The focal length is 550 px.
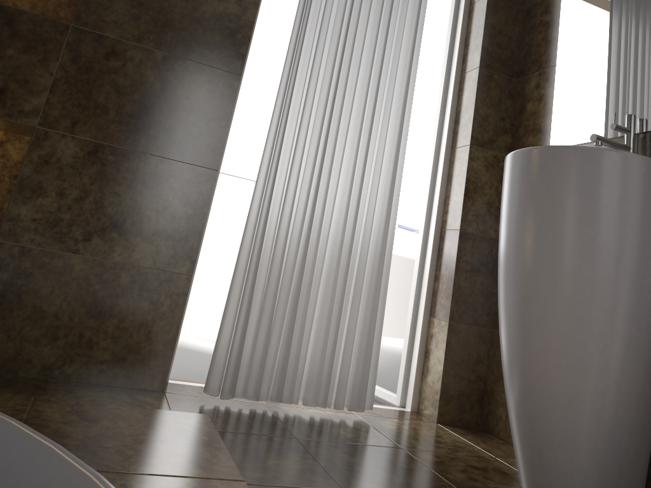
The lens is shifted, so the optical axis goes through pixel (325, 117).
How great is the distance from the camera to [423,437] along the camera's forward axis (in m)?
1.79

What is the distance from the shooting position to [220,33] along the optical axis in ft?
6.58

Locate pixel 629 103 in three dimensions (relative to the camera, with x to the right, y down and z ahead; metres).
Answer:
(1.02, -0.05, 1.84)

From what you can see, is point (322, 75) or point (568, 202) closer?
point (568, 202)

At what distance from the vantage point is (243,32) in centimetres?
204

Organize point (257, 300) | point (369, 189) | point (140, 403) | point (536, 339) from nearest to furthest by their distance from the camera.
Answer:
1. point (536, 339)
2. point (140, 403)
3. point (257, 300)
4. point (369, 189)

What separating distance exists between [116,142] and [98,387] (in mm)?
742

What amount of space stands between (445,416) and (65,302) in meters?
1.40

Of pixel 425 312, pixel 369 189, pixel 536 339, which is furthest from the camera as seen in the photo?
pixel 425 312

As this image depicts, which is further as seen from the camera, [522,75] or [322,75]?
[522,75]

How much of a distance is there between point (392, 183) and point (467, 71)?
28.6 inches

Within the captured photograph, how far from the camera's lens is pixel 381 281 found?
2035 mm

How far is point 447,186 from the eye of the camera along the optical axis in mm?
2380

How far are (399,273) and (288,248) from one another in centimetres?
76

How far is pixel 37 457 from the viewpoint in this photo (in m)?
0.59

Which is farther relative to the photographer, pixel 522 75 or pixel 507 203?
pixel 522 75

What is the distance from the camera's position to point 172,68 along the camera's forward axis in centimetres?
192

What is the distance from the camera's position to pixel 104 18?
1868mm

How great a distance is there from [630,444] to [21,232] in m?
1.76

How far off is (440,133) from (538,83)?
1.55 feet

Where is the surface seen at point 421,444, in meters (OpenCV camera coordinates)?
(0.30, 1.01, 1.70)

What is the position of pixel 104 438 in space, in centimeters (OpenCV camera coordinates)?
(-36, 52, 89)

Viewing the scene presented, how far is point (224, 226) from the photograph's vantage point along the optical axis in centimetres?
431
